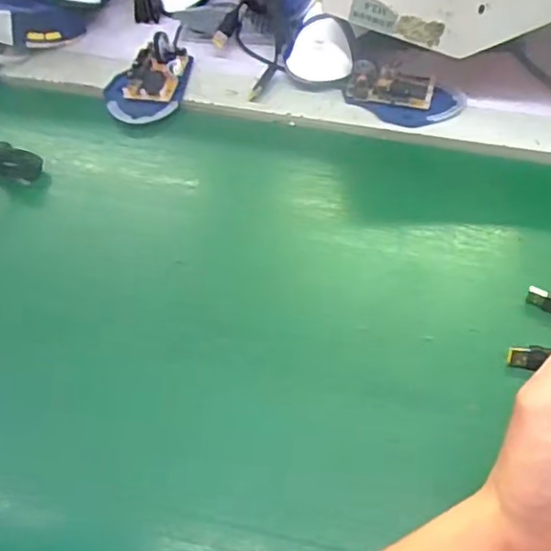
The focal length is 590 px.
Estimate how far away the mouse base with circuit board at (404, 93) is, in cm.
54.7
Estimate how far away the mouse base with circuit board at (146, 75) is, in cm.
56.2
